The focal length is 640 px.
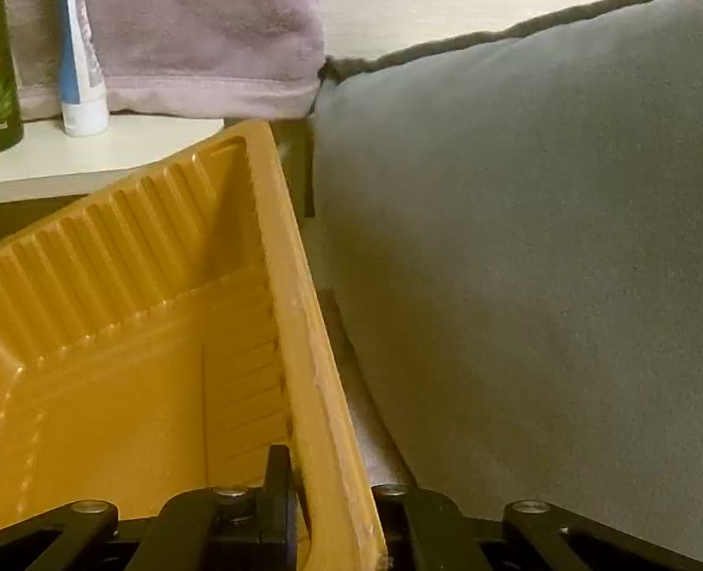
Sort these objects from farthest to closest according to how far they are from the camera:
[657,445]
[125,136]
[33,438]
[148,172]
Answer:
[125,136] → [148,172] → [33,438] → [657,445]

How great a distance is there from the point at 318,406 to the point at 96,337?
214 millimetres

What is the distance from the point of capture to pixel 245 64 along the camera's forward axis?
0.369 m

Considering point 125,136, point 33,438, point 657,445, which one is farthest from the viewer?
point 125,136

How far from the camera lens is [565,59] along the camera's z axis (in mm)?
221

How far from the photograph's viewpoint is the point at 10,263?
0.276 meters

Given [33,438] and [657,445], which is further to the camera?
[33,438]

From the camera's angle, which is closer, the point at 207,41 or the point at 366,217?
the point at 366,217

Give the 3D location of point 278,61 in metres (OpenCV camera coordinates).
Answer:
(-0.043, -0.136, 0.373)

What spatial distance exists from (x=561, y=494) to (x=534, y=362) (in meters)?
0.046

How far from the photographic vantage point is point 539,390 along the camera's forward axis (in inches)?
8.22

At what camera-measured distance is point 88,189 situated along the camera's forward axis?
308 mm

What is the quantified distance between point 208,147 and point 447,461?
16.7 centimetres

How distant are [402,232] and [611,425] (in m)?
0.119

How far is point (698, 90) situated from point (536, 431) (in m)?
0.124

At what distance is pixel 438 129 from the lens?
259 millimetres

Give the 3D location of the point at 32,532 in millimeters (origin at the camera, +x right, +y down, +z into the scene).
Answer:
(-42, 33, 74)

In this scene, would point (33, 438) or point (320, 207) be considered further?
point (320, 207)

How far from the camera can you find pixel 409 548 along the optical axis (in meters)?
0.084

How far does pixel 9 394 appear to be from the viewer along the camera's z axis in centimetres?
28.0

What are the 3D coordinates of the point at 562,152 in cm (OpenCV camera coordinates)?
(7.2, -4.6, 20.9)

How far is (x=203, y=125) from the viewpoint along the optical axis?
363mm

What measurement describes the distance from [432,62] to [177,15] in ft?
0.514
